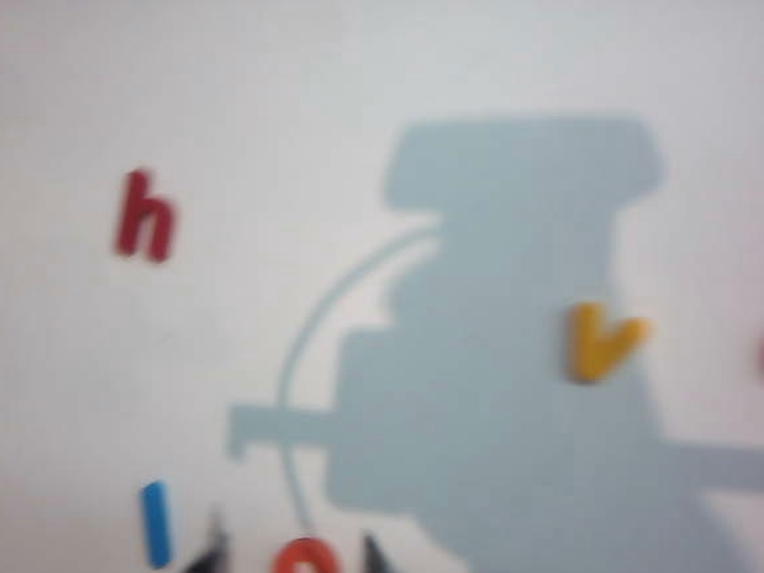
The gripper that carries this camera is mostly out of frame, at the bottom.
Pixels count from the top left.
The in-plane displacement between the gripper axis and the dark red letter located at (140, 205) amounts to 70 millimeters left and 1 millimeter up.
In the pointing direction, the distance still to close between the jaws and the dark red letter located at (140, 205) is 144 millimeters.
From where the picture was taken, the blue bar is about 223 millimeters away.
